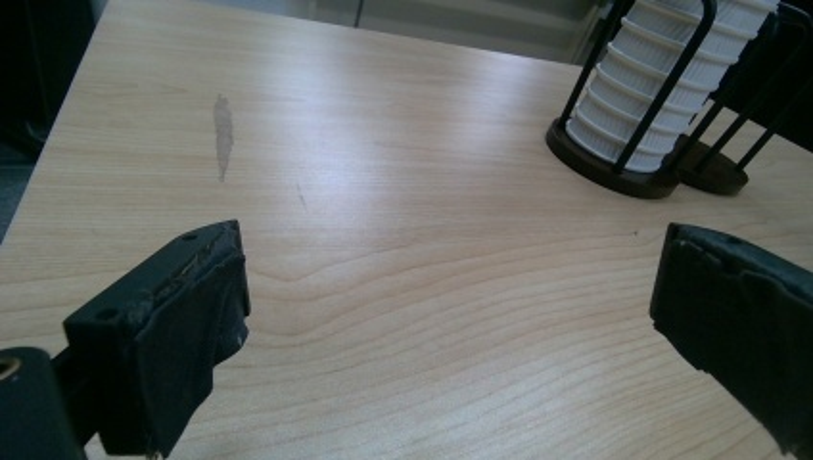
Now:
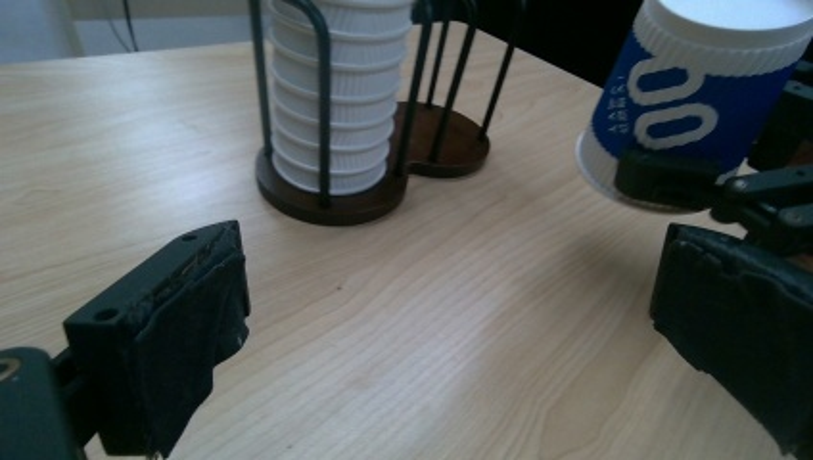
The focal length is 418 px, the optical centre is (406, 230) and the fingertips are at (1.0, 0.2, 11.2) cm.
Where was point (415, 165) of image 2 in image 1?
[682, 172]
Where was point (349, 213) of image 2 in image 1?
[637, 184]
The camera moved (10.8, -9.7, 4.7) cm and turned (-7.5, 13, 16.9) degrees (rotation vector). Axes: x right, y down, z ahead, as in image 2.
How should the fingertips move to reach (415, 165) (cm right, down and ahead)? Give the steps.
Match in image 1: (682, 172)
Lens distortion: small
Corrected for the turn = (682, 172) rotated by (7.5, -13, -16.9) degrees = (537, 65)
Parallax in x = 537 - 415 = 122 px
Pixels from centre = 537 - 406 = 131 px
Depth = (focal length * move right - pixels from centre * move ahead) / parallax = (418 * 10.8 - 131 * 4.7) / 122 = (4514.4 - 615.7) / 122 = 3898.7 / 122 = 32.0 cm
Right of the camera = (x - centre x) * depth / focal length = (415 - 406) * 32.0 / 418 = 0.7 cm
Down from the camera = (y - centre y) * depth / focal length = (165 - 230) * 32.0 / 418 = -5.0 cm
From the fingertips = (right, down, depth) - fingertips = (0.7, -5.0, 32.0) - (1.0, 0.2, 11.2) = (-0.3, -5.2, 20.8) cm
Between the fingers? no
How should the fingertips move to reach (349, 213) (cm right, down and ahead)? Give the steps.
Match in image 1: (637, 184)
Lens distortion: small
Corrected for the turn = (637, 184) rotated by (7.5, -13, -16.9) degrees = (503, 86)
Parallax in x = 503 - 349 = 154 px
Pixels from centre = 503 - 406 = 97 px
Depth = (focal length * move right - pixels from centre * move ahead) / parallax = (418 * 10.8 - 97 * 4.7) / 154 = (4514.4 - 455.9) / 154 = 4058.5 / 154 = 26.4 cm
Right of the camera = (x - centre x) * depth / focal length = (349 - 406) * 26.4 / 418 = -3.6 cm
Down from the camera = (y - centre y) * depth / focal length = (213 - 230) * 26.4 / 418 = -1.1 cm
From the fingertips = (right, down, depth) - fingertips = (-3.6, -1.1, 26.4) - (1.0, 0.2, 11.2) = (-4.6, -1.3, 15.2) cm
Between the fingers? no
